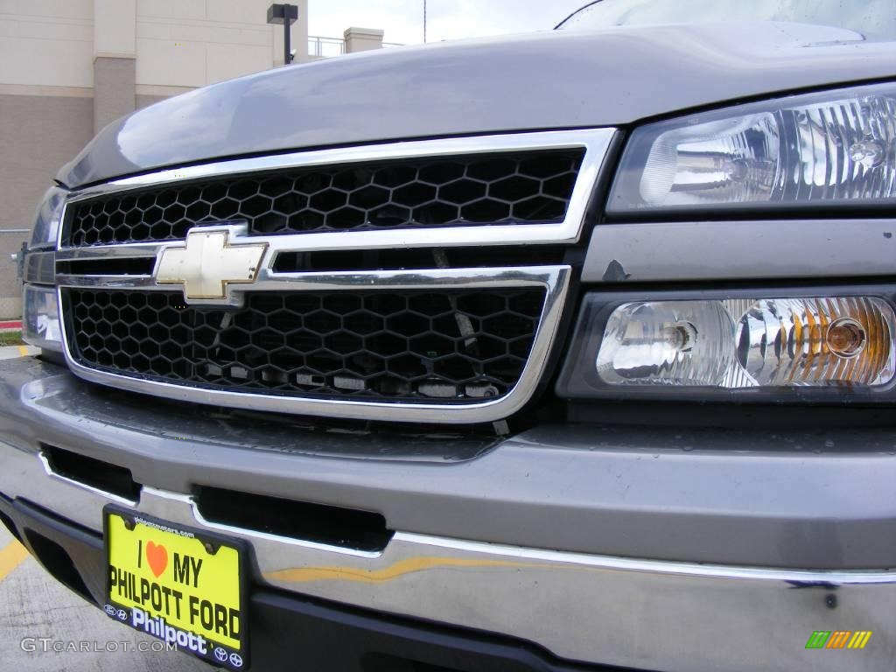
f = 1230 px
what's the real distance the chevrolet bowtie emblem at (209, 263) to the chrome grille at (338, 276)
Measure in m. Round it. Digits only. 0.3
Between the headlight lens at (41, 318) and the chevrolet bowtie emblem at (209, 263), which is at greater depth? headlight lens
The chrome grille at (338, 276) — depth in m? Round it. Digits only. 2.1
